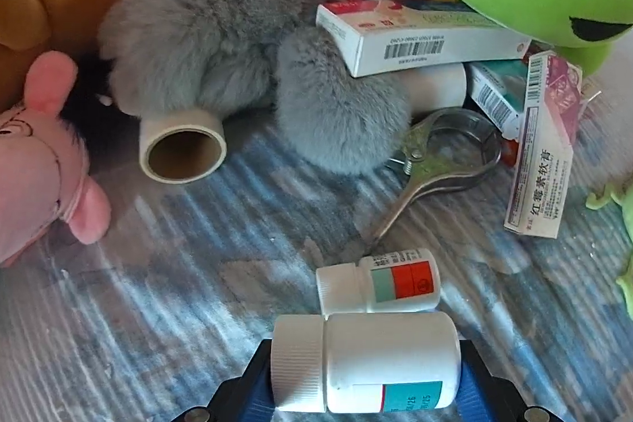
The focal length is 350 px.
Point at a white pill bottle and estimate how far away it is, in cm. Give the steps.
Pixel: (347, 363)
Edge pixels: (270, 364), (460, 361)
Size in pixels = sqrt((460 - 270)^2 + (364 - 361)^2) = 190 px
Real size: about 5.7 cm
Depth = focal length * real size / size in pixels = 350 * 5.7 / 190 = 10.5 cm
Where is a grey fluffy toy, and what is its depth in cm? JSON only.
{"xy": [220, 34], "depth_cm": 11.8}
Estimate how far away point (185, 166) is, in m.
0.17
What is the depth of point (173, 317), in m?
0.15
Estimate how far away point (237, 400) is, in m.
0.08
